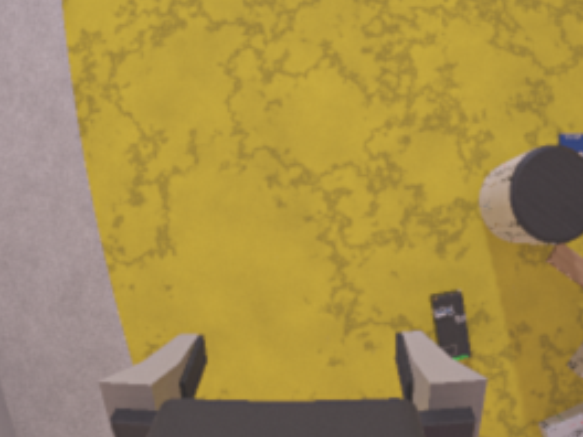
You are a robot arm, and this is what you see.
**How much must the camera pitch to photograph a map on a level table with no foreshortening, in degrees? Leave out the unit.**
7

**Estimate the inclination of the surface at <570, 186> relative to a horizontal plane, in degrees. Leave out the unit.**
0

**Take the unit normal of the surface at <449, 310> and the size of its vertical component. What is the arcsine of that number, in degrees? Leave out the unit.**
90

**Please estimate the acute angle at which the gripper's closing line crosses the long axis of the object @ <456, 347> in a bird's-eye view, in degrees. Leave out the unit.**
82

